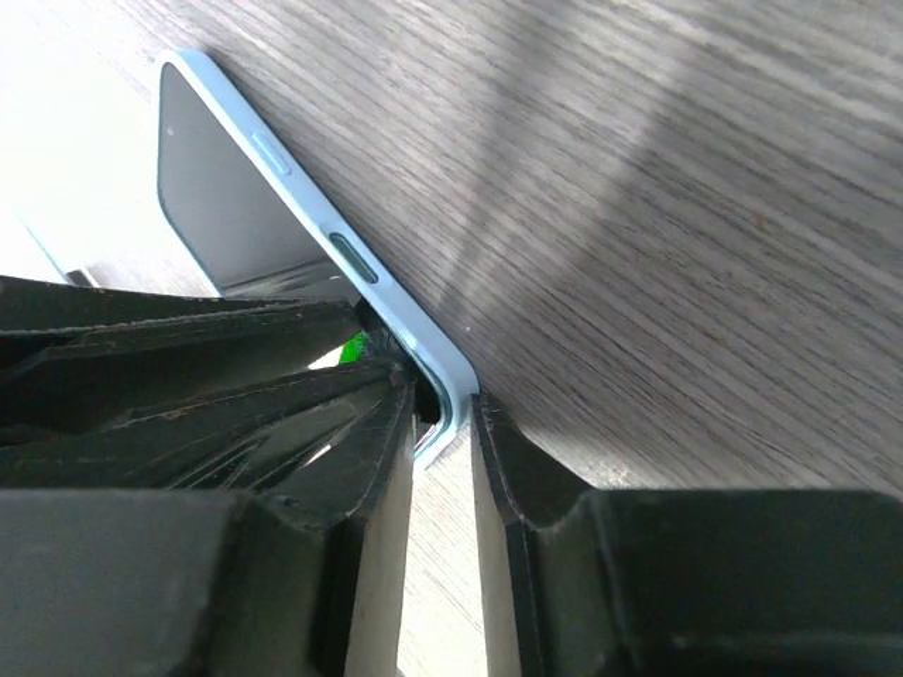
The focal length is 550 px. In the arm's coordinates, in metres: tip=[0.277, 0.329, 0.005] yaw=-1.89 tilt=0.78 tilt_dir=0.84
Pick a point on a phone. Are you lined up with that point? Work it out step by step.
Phone: pixel (256, 222)
Going straight down, the gripper lands at: (443, 404)
Gap right in the picture ≈ -0.075 m
Gap up in the picture ≈ 0.033 m
Picture right, in the arm's axes = (cos(yaw), sin(yaw)) = (cos(-1.89), sin(-1.89)) = (-0.314, -0.949)
Picture up, in the arm's axes = (-sin(yaw), cos(yaw)) = (0.949, -0.314)
Move = gap right × picture right + gap up × picture up = -0.075 × (-0.314, -0.949) + 0.033 × (0.949, -0.314) = (0.055, 0.061) m
Goal = tip + move = (0.277, 0.329) + (0.055, 0.061) = (0.332, 0.390) m
Distance to move = √(0.055² + 0.061²) = 0.082 m
Lined up (within 0.02 m)? 0.082 ≥ 0.02, so no
